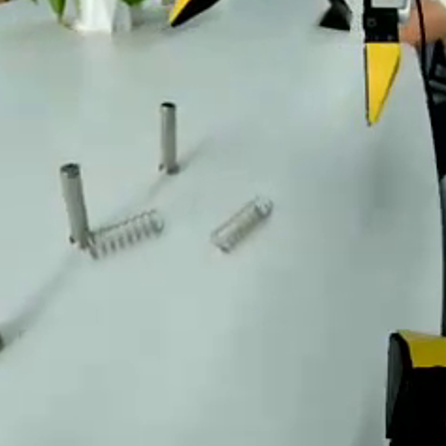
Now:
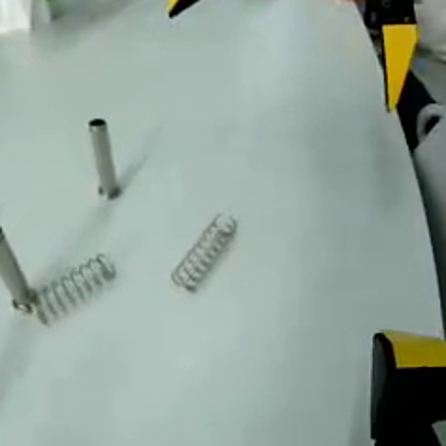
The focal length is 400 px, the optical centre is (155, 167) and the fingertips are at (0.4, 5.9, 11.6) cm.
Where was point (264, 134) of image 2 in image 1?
[313, 144]
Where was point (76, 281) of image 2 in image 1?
[128, 228]
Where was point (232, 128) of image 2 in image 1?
[286, 136]
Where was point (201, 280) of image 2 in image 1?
[235, 245]
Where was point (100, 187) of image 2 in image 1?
[161, 163]
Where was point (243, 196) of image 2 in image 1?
[283, 188]
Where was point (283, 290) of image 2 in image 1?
[305, 265]
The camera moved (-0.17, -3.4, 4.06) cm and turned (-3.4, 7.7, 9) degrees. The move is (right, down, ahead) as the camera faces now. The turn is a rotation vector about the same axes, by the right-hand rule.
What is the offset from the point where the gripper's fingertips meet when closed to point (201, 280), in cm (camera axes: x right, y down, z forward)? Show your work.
In image 1: (235, 245)
Lens distortion: small
Corrected for the turn = (235, 245) rotated by (3.4, -7.7, -9) degrees = (189, 211)
Disparity in y = 211 - 280 = -69 px
Pixels from centre = 211 - 167 = 44 px
Depth = (focal length × move down - pixels from centre × move ahead) / disparity = (400 × (-3.4) - 44 × 4.06) / (-69) = (-1360 - 178.64) / (-69) = -1538.64 / (-69) = 22.3 cm
Right of the camera ≈ 2.7 cm
Down from the camera ≈ 6.6 cm
Offset = (right, down, depth) - fingertips = (2.7, 6.6, 22.3) - (0.4, 5.9, 11.6) = (2.3, 0.7, 10.7) cm
Is that point where the fingertips would close? no
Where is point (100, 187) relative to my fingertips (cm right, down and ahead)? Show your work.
In image 1: (161, 163)
Lens distortion: small
Corrected for the turn = (161, 163) rotated by (3.4, -7.7, -9) degrees = (105, 143)
Disparity in y = 143 - 187 = -44 px
Pixels from centre = 143 - 167 = -24 px
Depth = (focal length × move down - pixels from centre × move ahead) / disparity = (400 × (-3.4) - (-24) × 4.06) / (-44) = (-1360 - (-97.44)) / (-44) = -1262.56 / (-44) = 28.7 cm
Right of the camera = (x - centre x) × depth / focal length = (100 - 155) × 28.7 / 400 = -3.9 cm
Down from the camera = (y - centre y) × depth / focal length = (187 - 167) × 28.7 / 400 = 1.4 cm
Offset = (right, down, depth) - fingertips = (-3.9, 1.4, 28.7) - (0.4, 5.9, 11.6) = (-4.3, -4.5, 17.1) cm
Is that point where the fingertips would close? no
